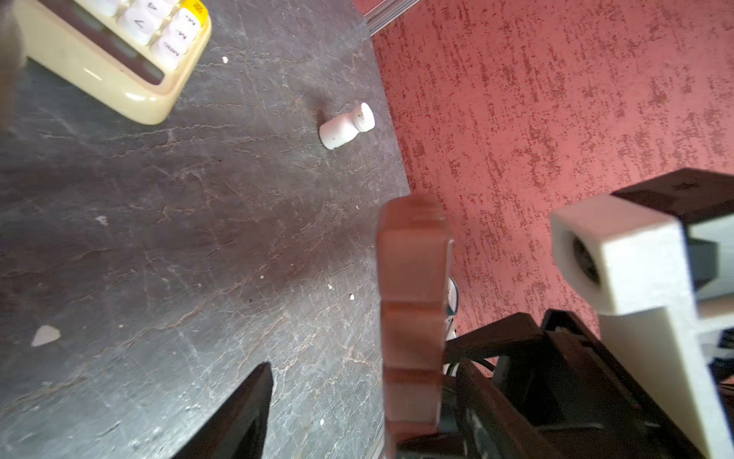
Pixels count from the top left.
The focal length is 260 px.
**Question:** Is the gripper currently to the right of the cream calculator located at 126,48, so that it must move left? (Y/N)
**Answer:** Y

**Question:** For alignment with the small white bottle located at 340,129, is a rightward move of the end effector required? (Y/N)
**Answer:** N

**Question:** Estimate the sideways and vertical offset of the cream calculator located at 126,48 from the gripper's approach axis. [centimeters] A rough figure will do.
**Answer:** 15 centimeters to the left and 11 centimeters up

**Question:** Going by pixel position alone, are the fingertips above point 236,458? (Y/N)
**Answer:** Y

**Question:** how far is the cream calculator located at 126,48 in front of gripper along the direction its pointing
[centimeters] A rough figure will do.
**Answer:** 14 centimeters

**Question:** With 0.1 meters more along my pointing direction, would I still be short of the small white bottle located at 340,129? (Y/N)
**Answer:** Y

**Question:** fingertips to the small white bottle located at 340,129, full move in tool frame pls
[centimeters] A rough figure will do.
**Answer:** 3 centimeters to the left, 4 centimeters up and 30 centimeters forward

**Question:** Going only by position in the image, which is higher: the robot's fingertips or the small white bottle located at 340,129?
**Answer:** the small white bottle located at 340,129

